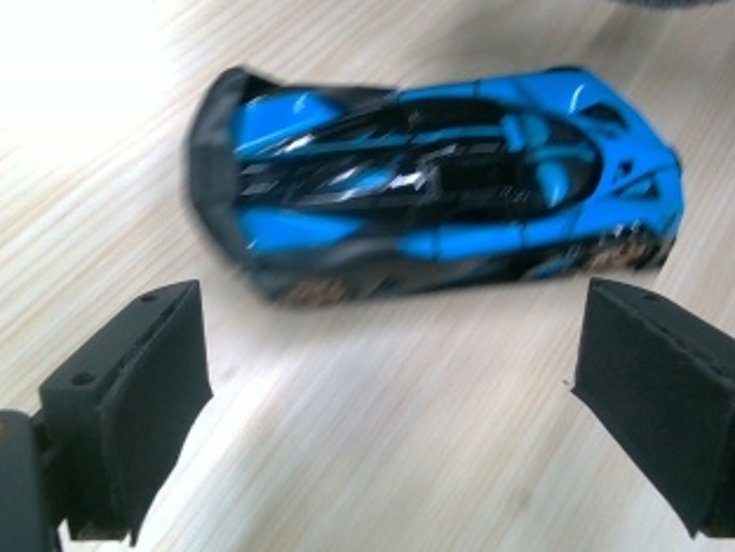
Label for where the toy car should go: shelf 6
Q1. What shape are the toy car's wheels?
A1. Round

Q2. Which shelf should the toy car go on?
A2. Shelf 6

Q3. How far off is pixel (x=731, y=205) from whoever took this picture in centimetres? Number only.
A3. 18.4

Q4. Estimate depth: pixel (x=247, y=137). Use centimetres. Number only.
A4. 14.6

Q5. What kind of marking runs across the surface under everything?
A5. Pale wood-grain streaks

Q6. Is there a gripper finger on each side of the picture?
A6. Yes, there is a dark gripper finger on the left and another on the right.

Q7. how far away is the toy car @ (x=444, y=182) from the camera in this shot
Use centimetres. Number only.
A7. 14.6

